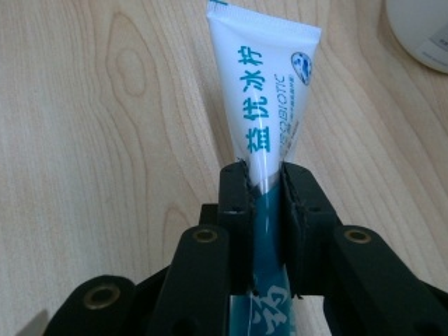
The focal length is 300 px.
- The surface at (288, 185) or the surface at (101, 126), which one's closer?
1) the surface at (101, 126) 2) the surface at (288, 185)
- 2
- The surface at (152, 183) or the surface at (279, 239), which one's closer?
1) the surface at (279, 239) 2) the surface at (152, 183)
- 1
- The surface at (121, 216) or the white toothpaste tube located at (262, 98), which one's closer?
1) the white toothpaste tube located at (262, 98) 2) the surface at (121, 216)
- 1
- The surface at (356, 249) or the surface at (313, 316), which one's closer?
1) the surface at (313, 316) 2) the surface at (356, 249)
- 2
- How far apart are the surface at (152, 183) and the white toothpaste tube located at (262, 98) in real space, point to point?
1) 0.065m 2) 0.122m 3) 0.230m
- 1
